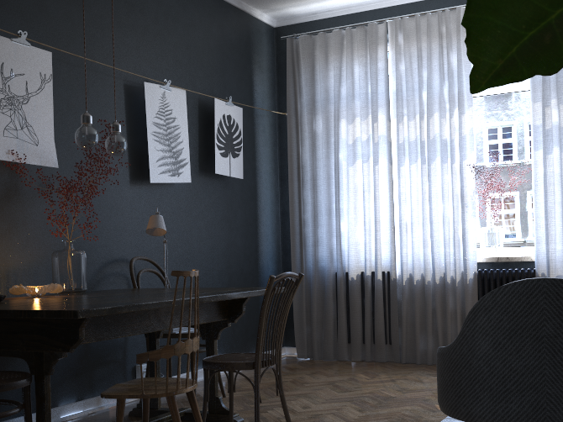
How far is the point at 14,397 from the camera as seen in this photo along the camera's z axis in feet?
13.0

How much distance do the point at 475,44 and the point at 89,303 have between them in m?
2.74

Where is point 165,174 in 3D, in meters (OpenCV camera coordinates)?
(-0.78, -0.24, 5.08)

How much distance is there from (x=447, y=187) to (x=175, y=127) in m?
2.13

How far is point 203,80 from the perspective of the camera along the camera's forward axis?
574cm

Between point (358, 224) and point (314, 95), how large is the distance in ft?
3.87

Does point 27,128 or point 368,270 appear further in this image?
point 368,270

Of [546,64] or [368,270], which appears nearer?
[546,64]

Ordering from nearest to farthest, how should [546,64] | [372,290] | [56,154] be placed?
1. [546,64]
2. [56,154]
3. [372,290]

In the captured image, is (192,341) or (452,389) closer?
(452,389)

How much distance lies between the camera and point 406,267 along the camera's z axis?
5903 millimetres

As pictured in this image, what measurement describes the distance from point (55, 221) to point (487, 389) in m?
2.86

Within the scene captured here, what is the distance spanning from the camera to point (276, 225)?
21.8 feet

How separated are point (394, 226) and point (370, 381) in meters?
1.38

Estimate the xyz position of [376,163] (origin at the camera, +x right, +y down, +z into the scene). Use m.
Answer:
(0.77, -0.39, 6.07)

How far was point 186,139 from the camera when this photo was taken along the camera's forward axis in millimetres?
5321

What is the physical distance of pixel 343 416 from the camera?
159 inches

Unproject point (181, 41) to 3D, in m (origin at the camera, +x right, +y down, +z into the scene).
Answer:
(-0.72, -1.23, 5.51)

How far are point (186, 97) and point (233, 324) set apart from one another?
1.81 metres

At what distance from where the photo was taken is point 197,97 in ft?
18.5

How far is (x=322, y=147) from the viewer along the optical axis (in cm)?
633

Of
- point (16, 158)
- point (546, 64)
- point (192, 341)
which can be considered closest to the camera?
point (546, 64)

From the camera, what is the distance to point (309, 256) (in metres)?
6.39
